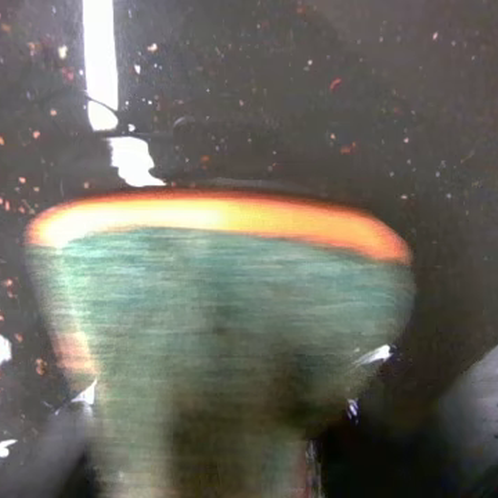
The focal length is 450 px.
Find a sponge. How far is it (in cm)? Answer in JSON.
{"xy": [222, 295], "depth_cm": 8.1}
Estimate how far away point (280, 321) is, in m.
0.08
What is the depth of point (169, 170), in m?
0.09
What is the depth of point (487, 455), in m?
0.10
